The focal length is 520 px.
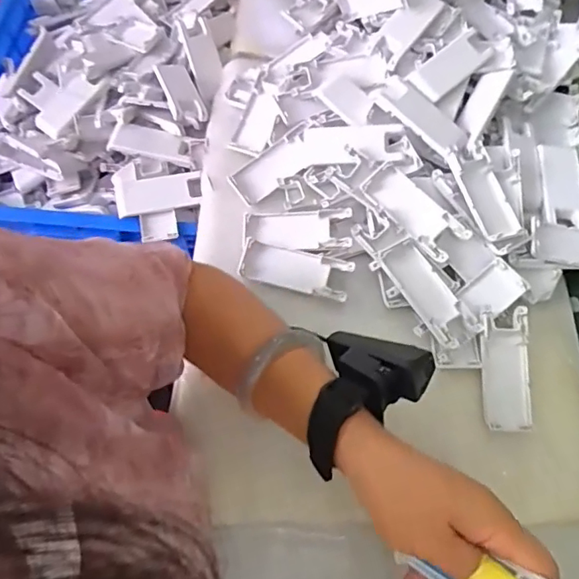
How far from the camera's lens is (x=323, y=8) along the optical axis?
23.43 inches

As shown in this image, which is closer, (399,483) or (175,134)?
(399,483)

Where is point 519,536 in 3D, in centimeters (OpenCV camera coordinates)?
(12.5, 13.4, 28.2)

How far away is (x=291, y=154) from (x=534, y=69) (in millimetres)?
277

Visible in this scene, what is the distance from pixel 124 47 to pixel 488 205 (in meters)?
0.501

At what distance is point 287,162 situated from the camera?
0.525 metres

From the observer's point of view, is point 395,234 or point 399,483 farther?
point 395,234

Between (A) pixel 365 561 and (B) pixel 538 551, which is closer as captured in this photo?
(B) pixel 538 551

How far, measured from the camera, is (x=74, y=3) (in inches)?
32.62

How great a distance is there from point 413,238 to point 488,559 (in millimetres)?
276

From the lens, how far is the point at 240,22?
0.690 m

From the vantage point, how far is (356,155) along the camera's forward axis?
49.8 centimetres

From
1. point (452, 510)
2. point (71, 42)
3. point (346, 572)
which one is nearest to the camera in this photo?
point (452, 510)

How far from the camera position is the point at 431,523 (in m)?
0.279

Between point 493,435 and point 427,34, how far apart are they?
411mm

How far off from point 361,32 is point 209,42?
0.189 meters

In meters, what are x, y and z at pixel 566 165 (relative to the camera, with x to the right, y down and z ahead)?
(0.275, -0.122, 0.515)

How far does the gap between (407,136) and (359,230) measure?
4.67 inches

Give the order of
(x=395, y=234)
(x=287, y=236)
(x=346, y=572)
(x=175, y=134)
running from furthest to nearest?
1. (x=175, y=134)
2. (x=287, y=236)
3. (x=395, y=234)
4. (x=346, y=572)

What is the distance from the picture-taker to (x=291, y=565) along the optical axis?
395 millimetres

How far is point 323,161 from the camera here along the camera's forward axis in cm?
51.1

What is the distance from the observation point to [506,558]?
277 mm

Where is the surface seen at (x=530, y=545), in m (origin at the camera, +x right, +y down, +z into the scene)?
(0.131, 0.139, 0.282)
